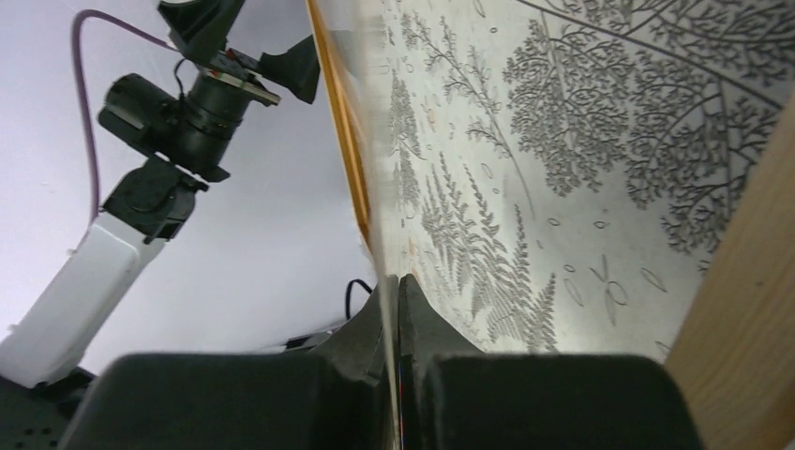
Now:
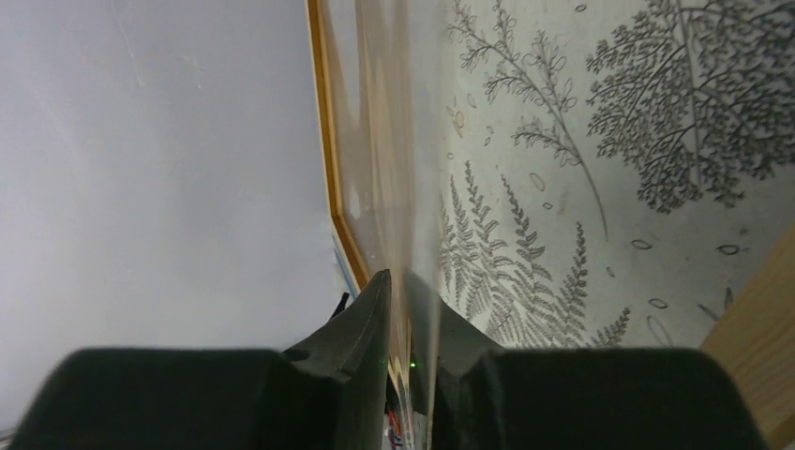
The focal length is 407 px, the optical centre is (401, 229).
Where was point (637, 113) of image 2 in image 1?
[537, 117]
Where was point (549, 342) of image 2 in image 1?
[512, 304]
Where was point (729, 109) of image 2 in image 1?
[585, 117]
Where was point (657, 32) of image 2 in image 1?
[539, 55]
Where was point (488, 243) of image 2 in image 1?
[464, 222]
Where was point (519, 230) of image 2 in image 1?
[481, 211]
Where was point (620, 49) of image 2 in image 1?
[520, 65]
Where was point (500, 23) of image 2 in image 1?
[446, 36]
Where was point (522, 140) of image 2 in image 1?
[473, 135]
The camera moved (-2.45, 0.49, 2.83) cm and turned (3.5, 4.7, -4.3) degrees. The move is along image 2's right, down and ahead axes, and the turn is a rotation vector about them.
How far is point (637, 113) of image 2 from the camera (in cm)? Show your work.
Same point in image 1: (537, 117)
Lens distortion: small
Corrected for the turn = (537, 117) rotated by (-3.5, -4.7, 4.3) degrees = (506, 154)
Disparity in x = 506 - 637 = -131 px
Pixels from centre = 506 - 401 = 105 px
Depth = (focal length · move right - pixels from centre · move ahead) / disparity = (407 · (-2.45) - 105 · 2.83) / (-131) = (-997.15 - 297.15) / (-131) = -1294.3 / (-131) = 9.9 cm
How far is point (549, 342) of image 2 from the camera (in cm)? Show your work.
Same point in image 1: (512, 304)
Lens distortion: small
Corrected for the turn = (512, 304) rotated by (-3.5, -4.7, 4.3) degrees = (471, 335)
Disparity in x = 471 - 549 = -78 px
Pixels from centre = 471 - 401 = 70 px
Depth = (focal length · move right - pixels from centre · move ahead) / disparity = (407 · (-2.45) - 70 · 2.83) / (-78) = (-997.15 - 198.1) / (-78) = -1195.25 / (-78) = 15.3 cm
